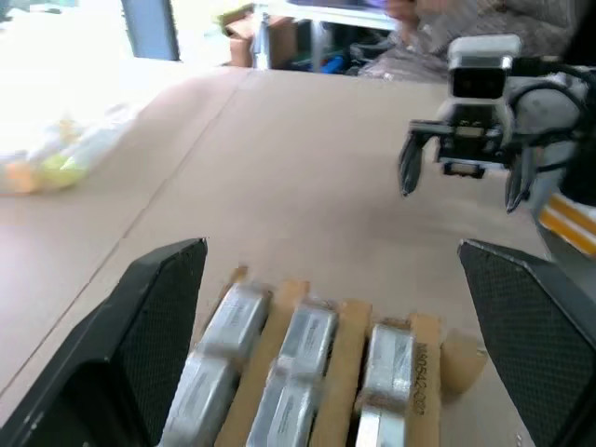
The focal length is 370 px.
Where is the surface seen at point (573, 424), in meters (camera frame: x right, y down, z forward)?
(0.046, 0.033, 0.061)

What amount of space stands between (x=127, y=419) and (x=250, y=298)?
0.554 ft

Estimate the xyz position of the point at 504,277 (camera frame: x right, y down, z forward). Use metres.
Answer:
(0.045, 0.012, 0.080)

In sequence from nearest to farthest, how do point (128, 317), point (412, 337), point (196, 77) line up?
point (128, 317)
point (412, 337)
point (196, 77)

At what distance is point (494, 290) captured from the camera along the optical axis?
0.274 ft

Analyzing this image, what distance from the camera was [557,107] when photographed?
12.00 inches

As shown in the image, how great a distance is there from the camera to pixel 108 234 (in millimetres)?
315

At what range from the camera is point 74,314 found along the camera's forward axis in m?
0.253

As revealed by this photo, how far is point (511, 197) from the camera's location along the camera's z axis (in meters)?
0.265

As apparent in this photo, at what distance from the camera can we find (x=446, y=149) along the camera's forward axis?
30.7 centimetres

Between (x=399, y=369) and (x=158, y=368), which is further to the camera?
(x=399, y=369)

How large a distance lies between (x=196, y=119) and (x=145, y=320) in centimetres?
45.3

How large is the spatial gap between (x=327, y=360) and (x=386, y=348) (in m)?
0.033

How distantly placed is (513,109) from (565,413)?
1.050 ft

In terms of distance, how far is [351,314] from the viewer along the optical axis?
23.0 cm

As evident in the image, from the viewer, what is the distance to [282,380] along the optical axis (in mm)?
185

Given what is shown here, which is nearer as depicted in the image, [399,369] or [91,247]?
[399,369]

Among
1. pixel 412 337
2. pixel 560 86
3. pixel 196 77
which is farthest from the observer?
pixel 196 77

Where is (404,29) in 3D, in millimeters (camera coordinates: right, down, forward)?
(262, -492, 906)

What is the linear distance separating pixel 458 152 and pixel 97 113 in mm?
376

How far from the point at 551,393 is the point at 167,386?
72 millimetres

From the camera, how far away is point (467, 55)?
0.276m

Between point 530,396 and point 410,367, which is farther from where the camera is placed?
point 410,367
